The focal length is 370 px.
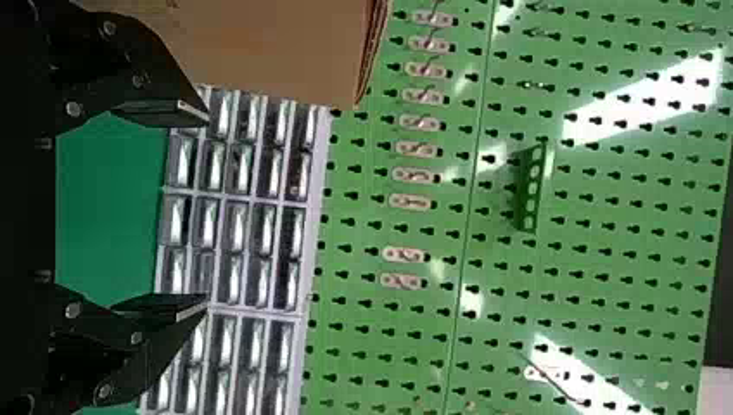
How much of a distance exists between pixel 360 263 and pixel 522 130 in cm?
38.8

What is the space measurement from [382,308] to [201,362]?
305mm

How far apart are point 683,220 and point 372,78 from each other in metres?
0.635

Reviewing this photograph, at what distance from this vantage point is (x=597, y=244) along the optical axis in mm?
684

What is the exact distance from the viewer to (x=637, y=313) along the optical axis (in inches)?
26.98

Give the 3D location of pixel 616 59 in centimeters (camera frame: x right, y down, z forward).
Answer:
(46.8, -28.6, 69.7)

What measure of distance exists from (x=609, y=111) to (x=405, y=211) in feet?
1.407

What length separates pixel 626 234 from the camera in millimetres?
684

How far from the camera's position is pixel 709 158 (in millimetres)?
688

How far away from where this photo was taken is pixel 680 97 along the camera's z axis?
0.692 metres

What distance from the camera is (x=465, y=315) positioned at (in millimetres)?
691

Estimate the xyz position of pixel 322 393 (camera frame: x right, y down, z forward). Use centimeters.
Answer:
(-8.4, 33.2, 67.6)

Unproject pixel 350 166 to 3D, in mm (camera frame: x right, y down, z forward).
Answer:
(-33, -81, 683)

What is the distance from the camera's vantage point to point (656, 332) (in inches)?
26.95

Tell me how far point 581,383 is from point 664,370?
157 mm

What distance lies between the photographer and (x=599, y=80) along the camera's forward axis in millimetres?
696

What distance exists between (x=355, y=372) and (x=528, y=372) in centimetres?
31.7

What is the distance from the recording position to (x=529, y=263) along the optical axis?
68.3 cm
